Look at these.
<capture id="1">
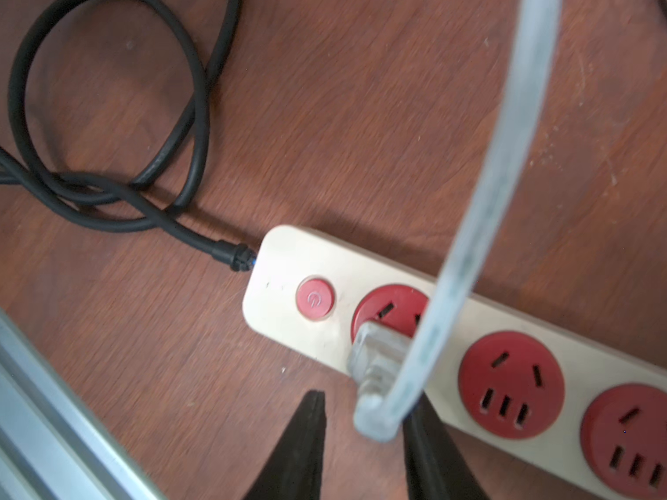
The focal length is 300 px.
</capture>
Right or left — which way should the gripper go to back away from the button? right
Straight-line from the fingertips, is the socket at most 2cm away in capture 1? no
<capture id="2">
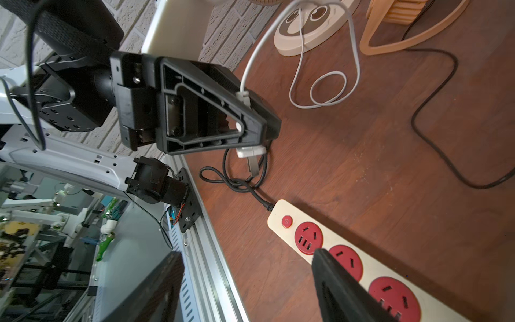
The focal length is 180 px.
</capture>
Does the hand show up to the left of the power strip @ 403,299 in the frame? yes
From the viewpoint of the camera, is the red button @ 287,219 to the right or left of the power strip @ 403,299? left
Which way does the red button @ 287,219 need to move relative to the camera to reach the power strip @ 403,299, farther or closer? closer
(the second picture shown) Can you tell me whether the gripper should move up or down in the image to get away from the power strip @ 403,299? up
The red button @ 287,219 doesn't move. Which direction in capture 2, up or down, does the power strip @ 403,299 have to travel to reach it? up
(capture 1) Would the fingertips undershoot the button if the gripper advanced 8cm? no
